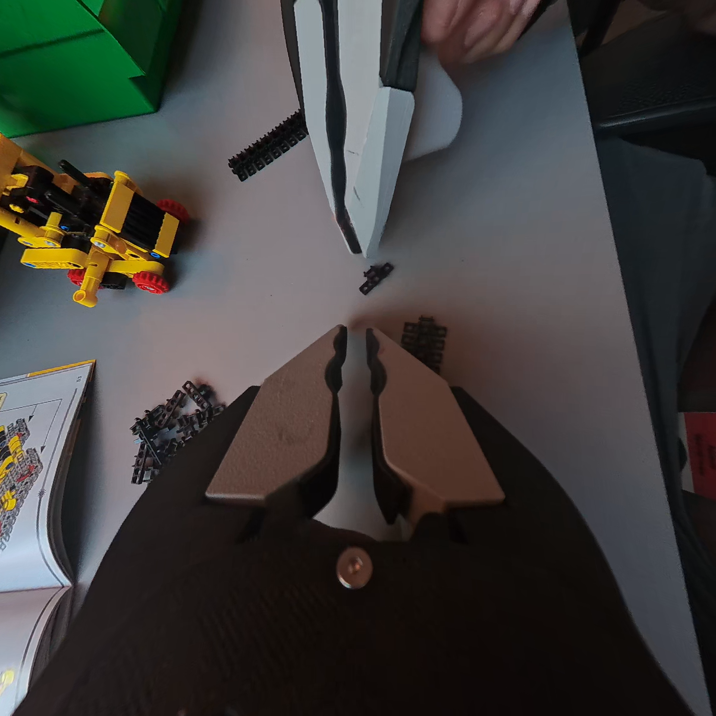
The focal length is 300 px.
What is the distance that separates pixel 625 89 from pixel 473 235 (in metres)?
0.19

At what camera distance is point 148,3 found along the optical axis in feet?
0.65

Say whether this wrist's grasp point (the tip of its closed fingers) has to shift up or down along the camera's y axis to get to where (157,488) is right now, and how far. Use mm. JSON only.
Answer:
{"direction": "down", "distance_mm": 44}

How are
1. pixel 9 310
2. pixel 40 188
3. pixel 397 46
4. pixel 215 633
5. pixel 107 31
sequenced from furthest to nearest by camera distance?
1. pixel 9 310
2. pixel 107 31
3. pixel 40 188
4. pixel 397 46
5. pixel 215 633

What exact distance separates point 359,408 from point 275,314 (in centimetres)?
7.1

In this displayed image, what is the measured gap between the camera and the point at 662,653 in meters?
0.11

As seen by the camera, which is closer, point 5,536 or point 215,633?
point 215,633

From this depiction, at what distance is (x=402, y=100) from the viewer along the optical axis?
10.5cm

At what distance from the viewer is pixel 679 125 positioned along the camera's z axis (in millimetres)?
209

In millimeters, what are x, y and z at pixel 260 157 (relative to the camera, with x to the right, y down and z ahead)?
(-64, -132, 197)

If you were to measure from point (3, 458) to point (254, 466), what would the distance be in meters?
0.19

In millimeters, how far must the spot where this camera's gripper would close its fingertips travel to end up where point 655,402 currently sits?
233

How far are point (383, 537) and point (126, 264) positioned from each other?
0.21m

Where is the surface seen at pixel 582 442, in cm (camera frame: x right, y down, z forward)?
(9.5, 3.6, 12.7)

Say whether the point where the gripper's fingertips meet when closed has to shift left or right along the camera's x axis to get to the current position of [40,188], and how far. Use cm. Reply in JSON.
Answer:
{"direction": "left", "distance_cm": 14.9}

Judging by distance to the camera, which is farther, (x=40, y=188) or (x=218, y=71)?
(x=218, y=71)

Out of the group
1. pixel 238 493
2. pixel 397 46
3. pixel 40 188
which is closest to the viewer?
pixel 238 493

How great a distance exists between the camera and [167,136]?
8.65 inches

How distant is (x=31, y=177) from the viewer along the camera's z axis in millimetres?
139

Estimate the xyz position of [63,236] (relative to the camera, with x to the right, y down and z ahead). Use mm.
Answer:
(-156, -64, 160)

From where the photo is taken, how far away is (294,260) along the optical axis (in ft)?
0.57

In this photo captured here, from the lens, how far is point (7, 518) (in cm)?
14.9

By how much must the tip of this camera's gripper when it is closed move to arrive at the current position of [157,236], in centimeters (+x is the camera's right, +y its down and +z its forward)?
(-11.0, -5.2, 1.3)

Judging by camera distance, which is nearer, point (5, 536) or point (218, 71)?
point (5, 536)

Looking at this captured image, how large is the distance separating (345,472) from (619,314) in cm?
14.4

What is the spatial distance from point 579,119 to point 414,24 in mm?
124

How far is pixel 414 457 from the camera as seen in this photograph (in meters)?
0.07
